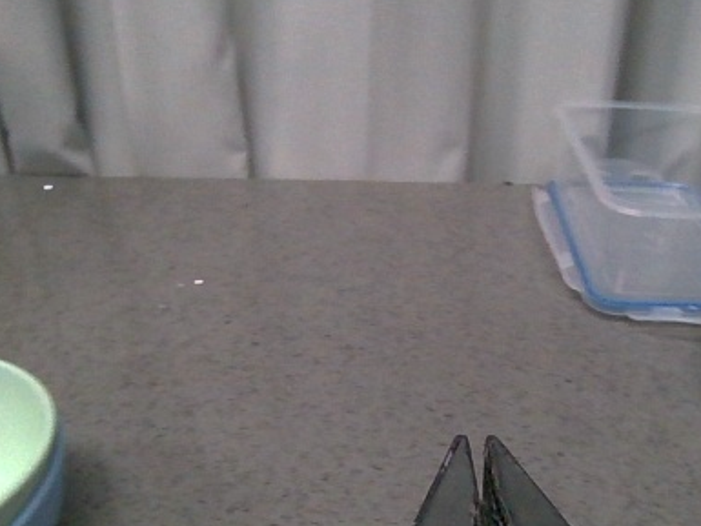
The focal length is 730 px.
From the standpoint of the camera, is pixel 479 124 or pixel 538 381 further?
pixel 479 124

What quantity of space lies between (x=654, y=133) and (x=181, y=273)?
16.04 inches

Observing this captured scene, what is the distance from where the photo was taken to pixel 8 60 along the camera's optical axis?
0.620 metres

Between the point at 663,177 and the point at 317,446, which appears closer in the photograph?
the point at 317,446

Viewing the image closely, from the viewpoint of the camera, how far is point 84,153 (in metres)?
0.677

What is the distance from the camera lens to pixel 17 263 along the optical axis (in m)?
0.542

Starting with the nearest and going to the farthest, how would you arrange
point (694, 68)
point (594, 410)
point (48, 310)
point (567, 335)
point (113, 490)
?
point (113, 490)
point (594, 410)
point (567, 335)
point (48, 310)
point (694, 68)

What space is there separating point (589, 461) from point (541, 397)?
0.051 meters

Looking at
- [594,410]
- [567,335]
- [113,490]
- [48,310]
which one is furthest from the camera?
[48,310]

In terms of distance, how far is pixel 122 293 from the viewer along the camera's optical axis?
0.498m

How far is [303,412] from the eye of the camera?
38.4 centimetres

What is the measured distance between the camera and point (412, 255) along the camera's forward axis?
0.532 metres

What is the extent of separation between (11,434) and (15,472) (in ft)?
0.053

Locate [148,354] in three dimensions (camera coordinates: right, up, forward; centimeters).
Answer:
(-12.0, -5.4, 43.7)

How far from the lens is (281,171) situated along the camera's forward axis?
0.662 meters

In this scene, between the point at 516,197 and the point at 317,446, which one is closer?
the point at 317,446

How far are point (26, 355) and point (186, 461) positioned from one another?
5.81 inches

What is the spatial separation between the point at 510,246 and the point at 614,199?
12.8 centimetres

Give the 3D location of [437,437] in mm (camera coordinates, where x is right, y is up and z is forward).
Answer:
(45, -89, 363)

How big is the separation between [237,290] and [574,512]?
270 mm

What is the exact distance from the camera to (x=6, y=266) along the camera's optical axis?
21.13 inches

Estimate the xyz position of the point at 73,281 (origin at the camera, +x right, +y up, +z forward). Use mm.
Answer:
(-191, -13, 516)

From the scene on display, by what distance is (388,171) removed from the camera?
65.0cm
